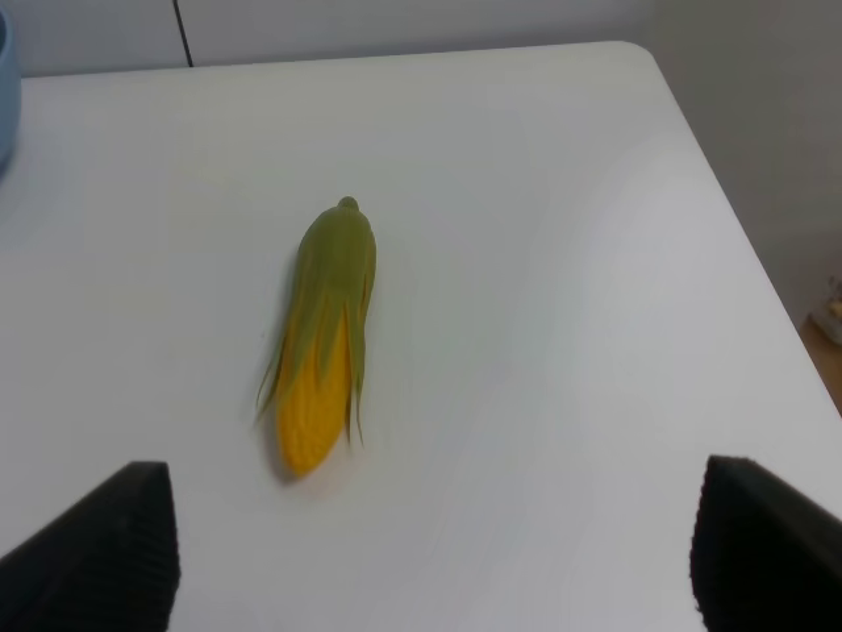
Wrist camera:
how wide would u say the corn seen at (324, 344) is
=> 4.8 cm
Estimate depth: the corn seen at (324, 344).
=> 42.8 cm
